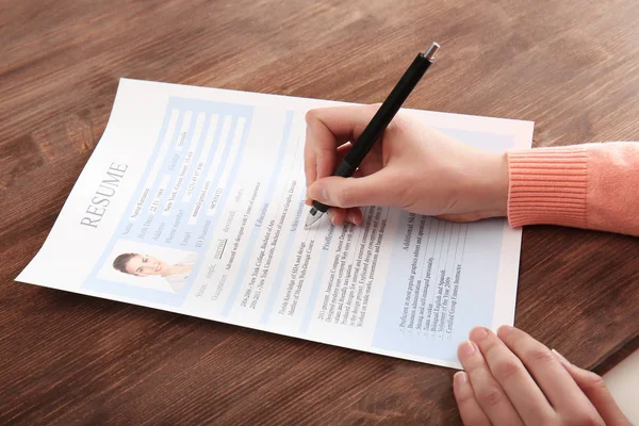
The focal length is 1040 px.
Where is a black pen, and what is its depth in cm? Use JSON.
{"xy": [377, 124], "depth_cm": 60.9}
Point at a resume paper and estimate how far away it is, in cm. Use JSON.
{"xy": [251, 241], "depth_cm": 63.5}
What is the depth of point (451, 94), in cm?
68.5
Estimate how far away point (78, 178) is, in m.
0.68
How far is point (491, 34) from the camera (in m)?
0.72
